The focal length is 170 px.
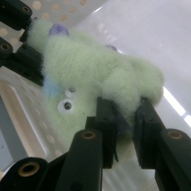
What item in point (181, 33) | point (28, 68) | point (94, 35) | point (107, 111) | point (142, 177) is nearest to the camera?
point (107, 111)

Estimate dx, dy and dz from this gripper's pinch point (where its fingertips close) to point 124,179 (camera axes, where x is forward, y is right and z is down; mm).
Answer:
(42, 11, 67)

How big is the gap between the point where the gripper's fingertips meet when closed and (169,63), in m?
0.094

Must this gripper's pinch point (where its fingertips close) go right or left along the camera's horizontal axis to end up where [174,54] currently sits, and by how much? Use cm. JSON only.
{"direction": "right", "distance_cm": 6.6}

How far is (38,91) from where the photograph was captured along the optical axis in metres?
0.199

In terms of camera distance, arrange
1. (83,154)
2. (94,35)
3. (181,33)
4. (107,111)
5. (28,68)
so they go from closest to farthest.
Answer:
(83,154) < (107,111) < (28,68) < (181,33) < (94,35)

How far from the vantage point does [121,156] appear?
9.3 centimetres

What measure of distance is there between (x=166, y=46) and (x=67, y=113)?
0.134 meters

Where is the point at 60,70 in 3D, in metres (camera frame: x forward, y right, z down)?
(0.096, -0.019, -0.014)

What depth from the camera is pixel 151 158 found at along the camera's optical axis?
7.5 cm

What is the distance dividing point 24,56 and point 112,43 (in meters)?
0.124

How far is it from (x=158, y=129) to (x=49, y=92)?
63 mm

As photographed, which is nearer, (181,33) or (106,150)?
(106,150)

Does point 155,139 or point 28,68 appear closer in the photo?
point 155,139

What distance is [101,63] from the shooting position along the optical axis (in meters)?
0.094

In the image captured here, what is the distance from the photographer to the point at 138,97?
89 mm

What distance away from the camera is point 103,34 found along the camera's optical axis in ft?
0.677

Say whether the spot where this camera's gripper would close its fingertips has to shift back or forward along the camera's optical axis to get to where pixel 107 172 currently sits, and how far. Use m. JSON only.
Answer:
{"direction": "forward", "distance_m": 0.048}

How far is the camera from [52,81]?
99mm

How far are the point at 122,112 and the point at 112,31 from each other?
0.144 meters

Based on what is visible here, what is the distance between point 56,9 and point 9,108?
0.129 m

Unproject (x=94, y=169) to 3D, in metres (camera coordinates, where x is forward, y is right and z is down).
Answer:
(0.052, 0.000, 0.022)

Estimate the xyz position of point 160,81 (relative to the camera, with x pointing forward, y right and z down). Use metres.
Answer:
(0.094, 0.036, -0.008)

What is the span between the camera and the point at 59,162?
6.4cm

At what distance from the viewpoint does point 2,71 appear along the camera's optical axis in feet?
0.504

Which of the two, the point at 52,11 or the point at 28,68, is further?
the point at 52,11
